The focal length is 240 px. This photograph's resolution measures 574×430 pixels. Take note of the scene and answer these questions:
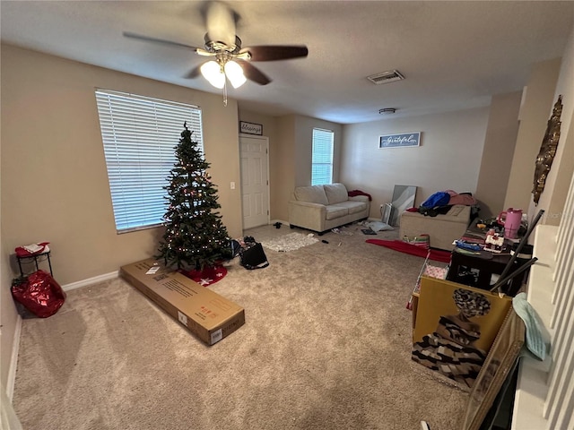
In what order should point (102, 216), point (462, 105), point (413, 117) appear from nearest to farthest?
point (102, 216) < point (462, 105) < point (413, 117)

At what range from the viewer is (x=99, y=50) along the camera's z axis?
7.20ft

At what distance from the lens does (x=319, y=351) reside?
1815 mm

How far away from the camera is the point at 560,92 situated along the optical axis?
2.02 metres

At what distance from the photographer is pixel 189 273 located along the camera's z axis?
286 cm

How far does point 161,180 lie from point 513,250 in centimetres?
385

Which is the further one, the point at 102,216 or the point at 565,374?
the point at 102,216

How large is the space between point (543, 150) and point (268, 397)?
10.1 feet

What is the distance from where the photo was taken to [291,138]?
200 inches

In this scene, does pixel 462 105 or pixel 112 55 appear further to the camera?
pixel 462 105

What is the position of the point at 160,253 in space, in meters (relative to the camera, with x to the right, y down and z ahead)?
(-1.73, 0.52, 3.21)

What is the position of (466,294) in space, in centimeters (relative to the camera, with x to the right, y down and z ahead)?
(112, 49, 147)

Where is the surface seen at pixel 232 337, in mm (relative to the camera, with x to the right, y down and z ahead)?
(-449, 1014, 1953)

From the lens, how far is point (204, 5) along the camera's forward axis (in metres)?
1.56

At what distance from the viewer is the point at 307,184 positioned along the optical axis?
555 cm

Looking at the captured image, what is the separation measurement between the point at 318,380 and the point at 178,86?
3.68 metres

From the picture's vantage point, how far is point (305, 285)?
9.07 ft

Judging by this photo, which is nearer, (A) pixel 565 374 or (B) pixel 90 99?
(A) pixel 565 374

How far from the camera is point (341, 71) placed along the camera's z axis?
103 inches

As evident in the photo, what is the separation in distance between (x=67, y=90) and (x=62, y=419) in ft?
9.29

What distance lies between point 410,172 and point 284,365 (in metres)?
4.92

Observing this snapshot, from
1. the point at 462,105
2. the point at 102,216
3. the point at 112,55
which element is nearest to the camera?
the point at 112,55

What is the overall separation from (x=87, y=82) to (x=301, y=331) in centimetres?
333
